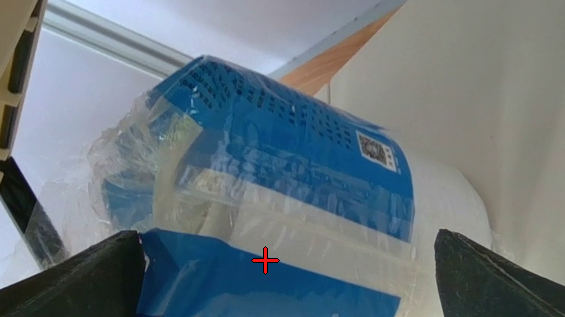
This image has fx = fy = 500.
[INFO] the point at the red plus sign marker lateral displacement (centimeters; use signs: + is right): -0.6
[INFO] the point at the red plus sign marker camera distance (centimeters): 14.0
